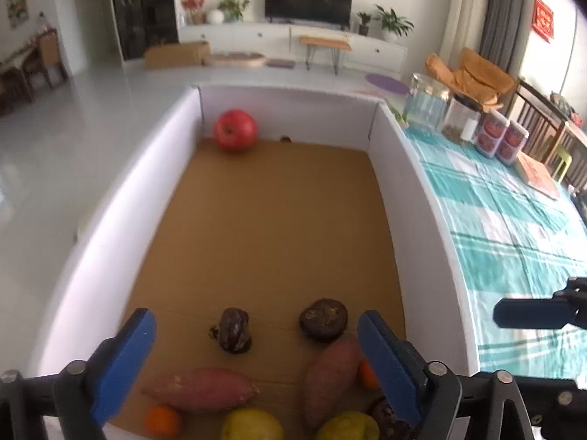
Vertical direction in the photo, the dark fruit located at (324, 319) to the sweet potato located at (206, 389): down.
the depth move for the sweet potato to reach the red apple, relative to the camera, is farther
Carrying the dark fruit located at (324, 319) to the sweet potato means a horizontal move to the left in the frame.
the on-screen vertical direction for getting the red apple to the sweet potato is down
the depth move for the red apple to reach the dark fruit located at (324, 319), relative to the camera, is closer
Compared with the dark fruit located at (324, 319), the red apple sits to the left in the photo.
